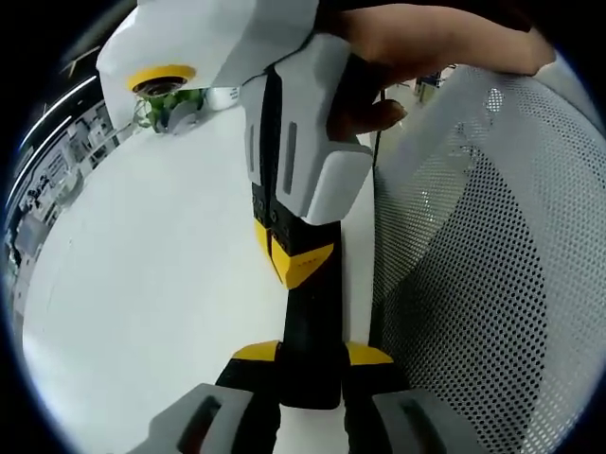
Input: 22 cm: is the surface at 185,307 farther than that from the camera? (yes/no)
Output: no
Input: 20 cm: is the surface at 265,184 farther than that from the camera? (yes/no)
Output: no
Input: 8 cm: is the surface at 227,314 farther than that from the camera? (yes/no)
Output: yes
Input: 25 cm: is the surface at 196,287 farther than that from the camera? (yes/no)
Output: no
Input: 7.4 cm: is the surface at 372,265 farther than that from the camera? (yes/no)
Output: yes
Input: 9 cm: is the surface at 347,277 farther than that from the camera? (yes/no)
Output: yes
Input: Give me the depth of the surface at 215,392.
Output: 4.8 cm.
